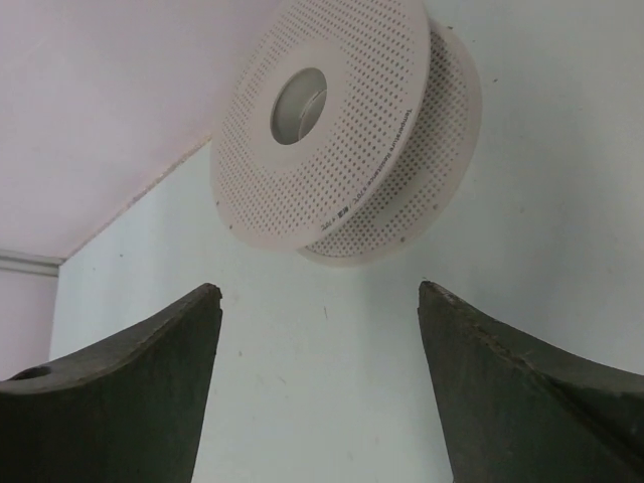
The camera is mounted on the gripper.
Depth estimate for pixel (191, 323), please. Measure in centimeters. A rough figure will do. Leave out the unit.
11
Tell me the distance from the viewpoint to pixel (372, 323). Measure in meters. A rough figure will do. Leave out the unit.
0.29
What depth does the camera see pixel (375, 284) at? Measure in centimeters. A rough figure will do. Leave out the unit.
30
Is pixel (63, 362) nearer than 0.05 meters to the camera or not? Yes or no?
no
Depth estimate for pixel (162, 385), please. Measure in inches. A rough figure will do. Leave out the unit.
4
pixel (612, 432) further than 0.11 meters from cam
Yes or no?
no
